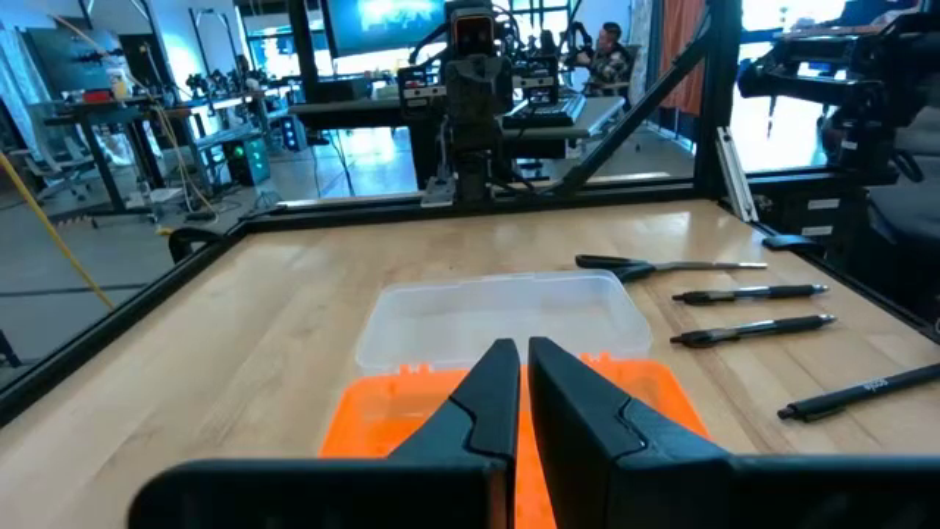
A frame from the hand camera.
Estimate the vertical offset, in the gripper frame, from the end-effector axis to the black pen at (814, 409). Use centimetres. Format: JSON Positive means down. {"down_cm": 13.6}
Moving forward 30 cm along where it's aimed, does the hand stay short of the black pen at (814, 409)? Format: JSON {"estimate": false}
How far to the side of the end effector does the black pen at (814, 409) lie in centimetres? Format: JSON Positive means left. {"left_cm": -21.2}
